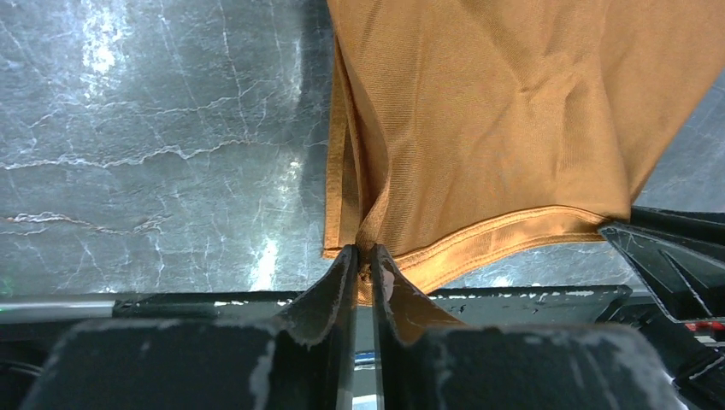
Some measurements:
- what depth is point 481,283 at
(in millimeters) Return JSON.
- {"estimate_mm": 291}
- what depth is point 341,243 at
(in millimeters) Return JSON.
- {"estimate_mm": 204}
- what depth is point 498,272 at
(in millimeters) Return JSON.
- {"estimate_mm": 291}
